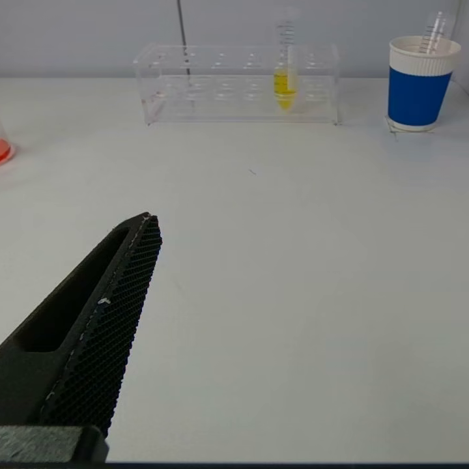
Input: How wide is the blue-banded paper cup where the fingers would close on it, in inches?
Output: My estimate is 2.5 in.
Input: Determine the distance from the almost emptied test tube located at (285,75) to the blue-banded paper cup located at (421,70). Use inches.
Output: Estimated: 6.0 in.
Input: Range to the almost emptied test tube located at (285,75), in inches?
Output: Roughly 19.5 in from the viewpoint.
